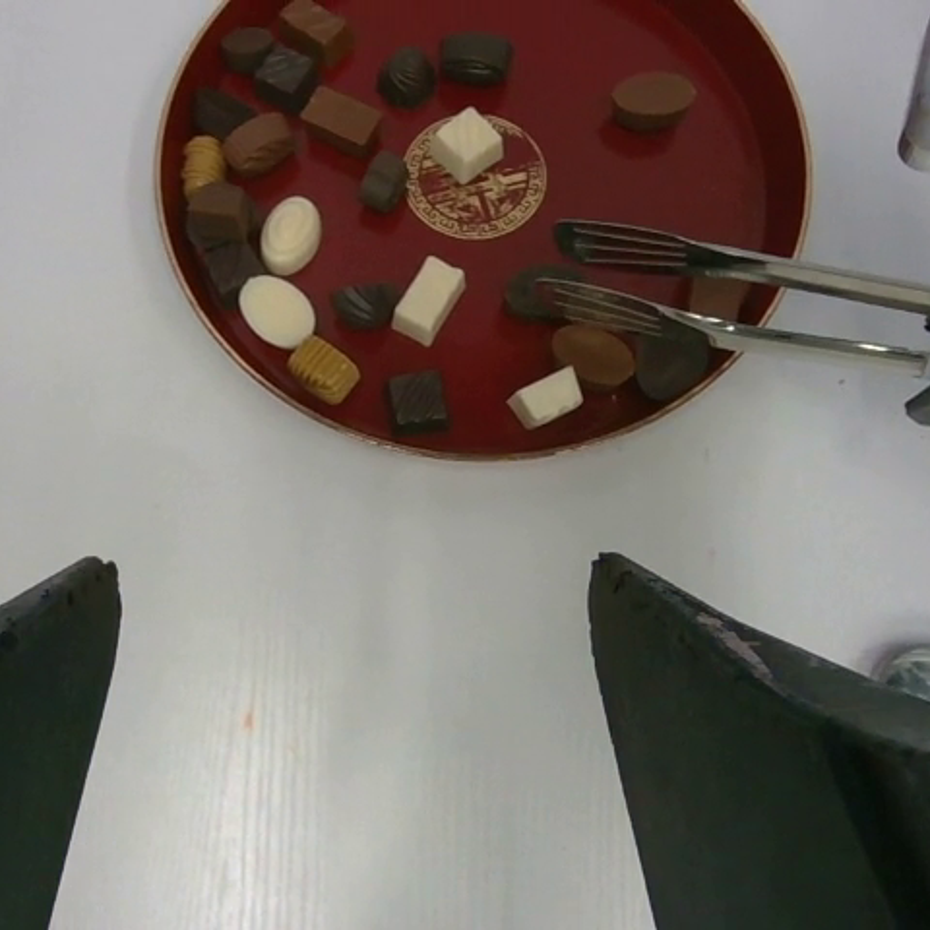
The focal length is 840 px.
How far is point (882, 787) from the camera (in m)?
0.065
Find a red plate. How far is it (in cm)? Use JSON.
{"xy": [710, 183], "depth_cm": 40.2}
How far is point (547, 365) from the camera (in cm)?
38.1
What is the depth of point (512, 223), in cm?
40.2
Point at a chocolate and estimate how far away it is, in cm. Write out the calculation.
Pixel: (477, 53)
Edge pixels: (440, 59), (512, 59)
Apparent span = 512 - 440 = 72 px
Actual span ≈ 3.5 cm
Depth = focal length · actual span / apparent span = 840 · 3.5 / 72 = 40.8 cm
